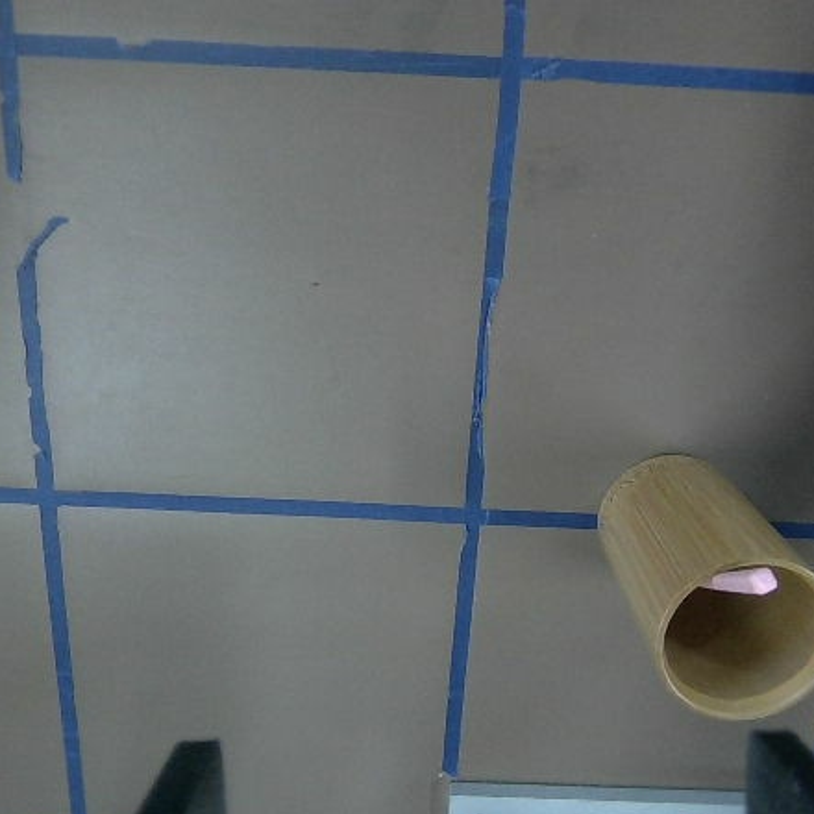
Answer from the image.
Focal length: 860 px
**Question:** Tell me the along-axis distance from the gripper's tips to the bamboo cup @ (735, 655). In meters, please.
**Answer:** Approximately 0.255m.

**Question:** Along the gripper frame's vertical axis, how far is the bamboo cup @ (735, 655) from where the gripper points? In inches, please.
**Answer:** It's 2.9in down in the gripper's frame.

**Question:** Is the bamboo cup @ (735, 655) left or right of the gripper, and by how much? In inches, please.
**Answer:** Around 5.7in to the right.

